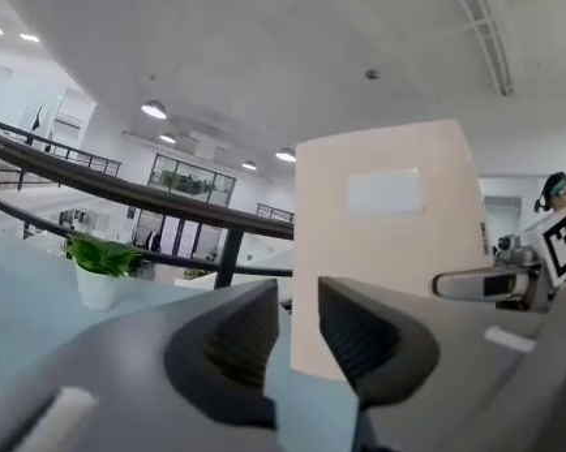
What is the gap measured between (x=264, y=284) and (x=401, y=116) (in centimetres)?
429.4

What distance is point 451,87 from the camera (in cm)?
199.7

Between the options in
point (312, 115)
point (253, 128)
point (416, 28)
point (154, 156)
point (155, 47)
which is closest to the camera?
point (416, 28)

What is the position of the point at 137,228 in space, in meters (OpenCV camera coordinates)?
(-4.567, 0.253, 5.503)

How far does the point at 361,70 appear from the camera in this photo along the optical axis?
7.623ft

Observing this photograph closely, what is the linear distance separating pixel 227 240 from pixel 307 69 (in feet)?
10.581

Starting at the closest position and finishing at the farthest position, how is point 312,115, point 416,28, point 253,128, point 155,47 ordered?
point 416,28 < point 155,47 < point 312,115 < point 253,128

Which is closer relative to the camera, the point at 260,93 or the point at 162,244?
the point at 260,93

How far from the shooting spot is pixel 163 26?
1.821 meters

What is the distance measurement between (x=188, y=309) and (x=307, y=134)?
506.5 cm

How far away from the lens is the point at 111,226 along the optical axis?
16.215ft

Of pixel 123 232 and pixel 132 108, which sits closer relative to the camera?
pixel 132 108

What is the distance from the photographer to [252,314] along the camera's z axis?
9.7 cm

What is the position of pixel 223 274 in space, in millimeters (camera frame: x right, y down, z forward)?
(-230, 192, 763)

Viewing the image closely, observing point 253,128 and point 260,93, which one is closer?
point 260,93

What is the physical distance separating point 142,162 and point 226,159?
279.0 centimetres

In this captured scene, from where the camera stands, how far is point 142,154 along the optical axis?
17.598 ft

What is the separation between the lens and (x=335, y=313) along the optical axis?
0.106m

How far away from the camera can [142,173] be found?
5442mm

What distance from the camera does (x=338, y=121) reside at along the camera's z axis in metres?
3.798

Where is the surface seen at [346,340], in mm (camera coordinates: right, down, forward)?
(31, 60, 95)

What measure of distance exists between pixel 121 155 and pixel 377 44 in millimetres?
7172

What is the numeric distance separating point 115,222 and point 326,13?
23.378 feet
